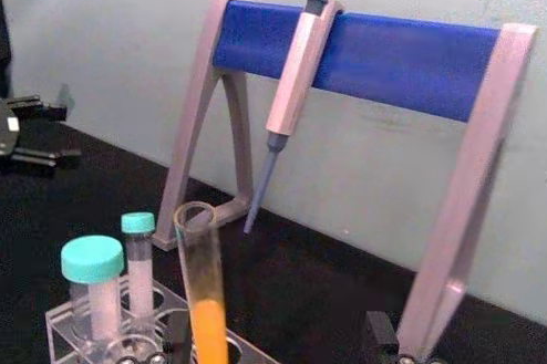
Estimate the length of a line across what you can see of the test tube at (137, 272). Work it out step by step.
Actual size ~ 7.6 cm
Edge pixels: (137, 212), (137, 326)
Size in pixels = 326 - 212 = 114 px
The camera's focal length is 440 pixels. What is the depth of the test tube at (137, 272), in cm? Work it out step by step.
Distance from the camera = focal length * actual size / size in pixels = 440 * 7.6 / 114 = 29.3 cm
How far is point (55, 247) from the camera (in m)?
0.475
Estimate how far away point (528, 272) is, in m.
0.431
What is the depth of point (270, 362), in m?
0.256
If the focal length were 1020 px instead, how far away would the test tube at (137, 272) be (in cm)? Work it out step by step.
Distance from the camera = focal length * actual size / size in pixels = 1020 * 7.6 / 114 = 68.0 cm
